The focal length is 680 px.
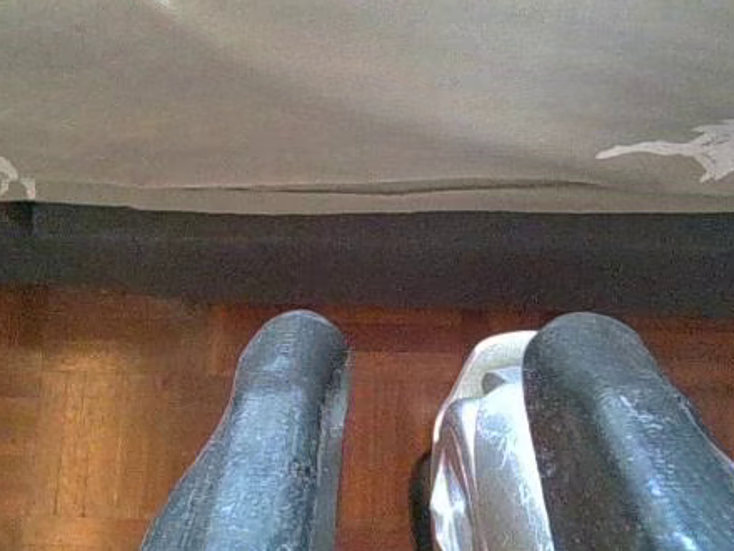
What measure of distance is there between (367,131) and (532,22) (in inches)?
2.89

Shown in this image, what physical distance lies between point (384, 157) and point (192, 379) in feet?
1.358

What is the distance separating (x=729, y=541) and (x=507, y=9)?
190 millimetres

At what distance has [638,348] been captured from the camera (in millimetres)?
88

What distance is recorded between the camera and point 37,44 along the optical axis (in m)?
0.235

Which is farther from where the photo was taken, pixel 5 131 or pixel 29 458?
pixel 29 458

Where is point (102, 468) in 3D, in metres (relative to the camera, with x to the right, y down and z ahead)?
(-0.247, 0.180, 0.621)

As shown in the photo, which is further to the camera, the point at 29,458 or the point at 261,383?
the point at 29,458

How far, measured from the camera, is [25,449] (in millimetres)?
629

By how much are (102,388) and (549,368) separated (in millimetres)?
619

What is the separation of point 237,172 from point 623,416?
25.4cm

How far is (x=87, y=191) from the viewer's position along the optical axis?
0.330 meters

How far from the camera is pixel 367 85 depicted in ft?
0.780

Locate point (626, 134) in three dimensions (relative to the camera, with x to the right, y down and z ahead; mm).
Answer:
(99, -54, 256)

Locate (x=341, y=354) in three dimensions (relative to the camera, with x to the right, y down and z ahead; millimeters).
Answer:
(-4, 12, 97)

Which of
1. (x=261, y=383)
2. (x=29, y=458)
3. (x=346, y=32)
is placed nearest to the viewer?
(x=261, y=383)

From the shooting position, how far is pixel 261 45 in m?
0.228

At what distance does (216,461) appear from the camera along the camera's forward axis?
0.065 meters

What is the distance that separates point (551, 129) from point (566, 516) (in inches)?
7.78

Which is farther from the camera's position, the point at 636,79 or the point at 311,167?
the point at 311,167

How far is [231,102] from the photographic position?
0.830 ft

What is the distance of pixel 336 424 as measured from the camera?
8.4cm

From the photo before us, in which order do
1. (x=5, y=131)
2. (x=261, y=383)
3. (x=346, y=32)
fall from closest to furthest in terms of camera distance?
(x=261, y=383)
(x=346, y=32)
(x=5, y=131)
